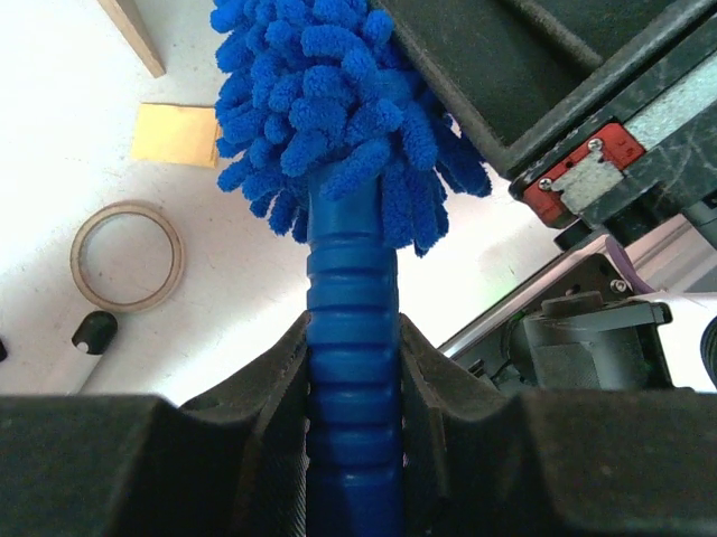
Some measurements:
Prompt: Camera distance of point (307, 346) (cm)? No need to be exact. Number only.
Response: 11

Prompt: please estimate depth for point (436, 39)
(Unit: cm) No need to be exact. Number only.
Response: 10

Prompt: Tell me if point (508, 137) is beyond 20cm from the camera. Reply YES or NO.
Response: NO

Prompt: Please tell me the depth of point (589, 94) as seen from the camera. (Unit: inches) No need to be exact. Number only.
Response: 3

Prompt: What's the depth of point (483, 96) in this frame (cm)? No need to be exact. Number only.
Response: 9

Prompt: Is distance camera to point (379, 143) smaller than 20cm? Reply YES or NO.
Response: YES

